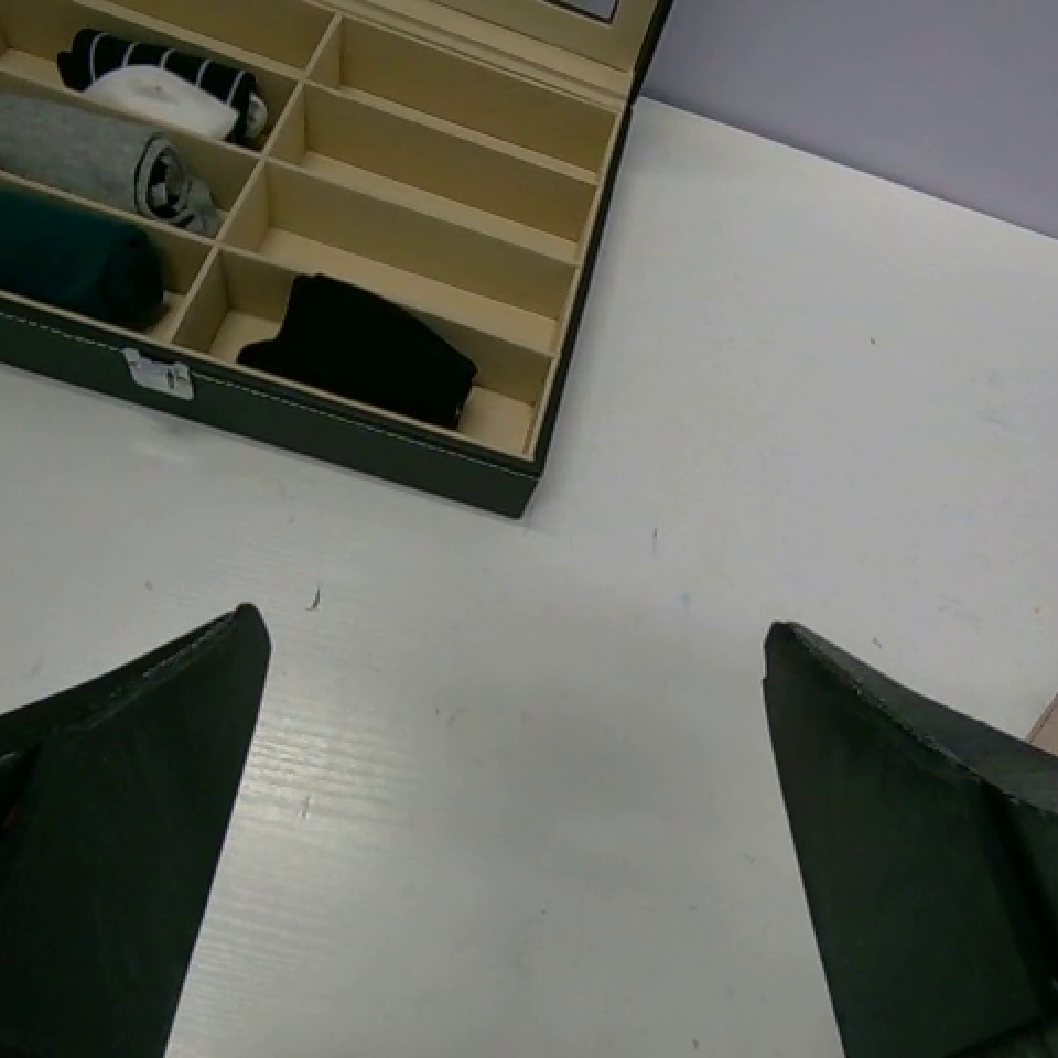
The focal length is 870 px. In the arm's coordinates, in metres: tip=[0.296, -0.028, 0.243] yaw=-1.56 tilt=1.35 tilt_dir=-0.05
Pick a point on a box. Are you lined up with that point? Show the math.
Box: at (287, 419)
Going straight down, the gripper lands at: (390, 821)
Error right in the picture ≈ -0.062 m
Error up in the picture ≈ 0.162 m
Picture right, in the arm's axes = (cos(yaw), sin(yaw)) = (cos(-1.56), sin(-1.56)) = (0.011, -1.000)
Picture up, in the arm's axes = (-sin(yaw), cos(yaw)) = (1.000, 0.011)
Move = error right · picture right + error up · picture up = -0.062 · (0.011, -1.000) + 0.162 · (1.000, 0.011) = (0.161, 0.064) m
Target = tip + move = (0.296, -0.028) + (0.161, 0.064) = (0.457, 0.036) m
Distance to move = √(0.161² + 0.064²) = 0.173 m
Lined up (within 0.02 m)? 0.173 ≥ 0.02, so no
